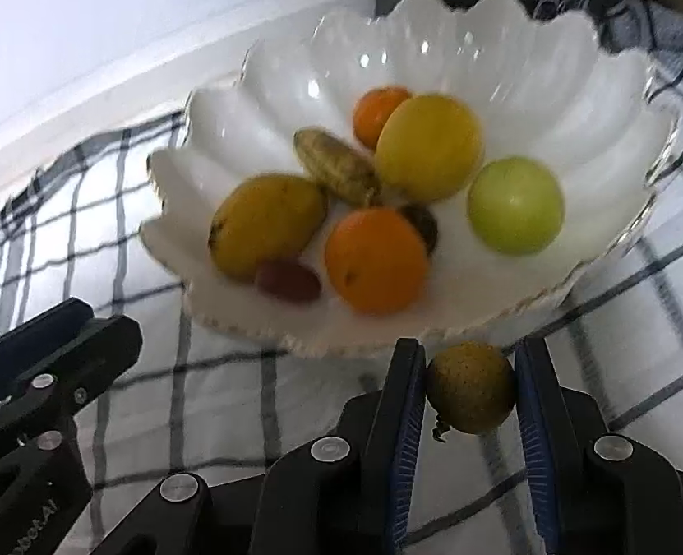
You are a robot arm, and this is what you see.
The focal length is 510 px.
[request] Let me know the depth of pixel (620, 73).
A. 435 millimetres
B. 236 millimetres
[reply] B. 236 millimetres
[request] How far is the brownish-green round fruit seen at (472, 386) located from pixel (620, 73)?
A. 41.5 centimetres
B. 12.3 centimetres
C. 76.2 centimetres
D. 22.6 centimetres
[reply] D. 22.6 centimetres
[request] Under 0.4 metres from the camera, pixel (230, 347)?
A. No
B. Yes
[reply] B. Yes
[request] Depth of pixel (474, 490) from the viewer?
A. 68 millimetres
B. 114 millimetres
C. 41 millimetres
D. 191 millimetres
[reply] D. 191 millimetres
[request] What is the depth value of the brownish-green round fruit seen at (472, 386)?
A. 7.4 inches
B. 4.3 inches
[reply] B. 4.3 inches
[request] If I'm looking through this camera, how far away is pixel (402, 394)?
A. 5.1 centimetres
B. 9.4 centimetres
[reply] B. 9.4 centimetres
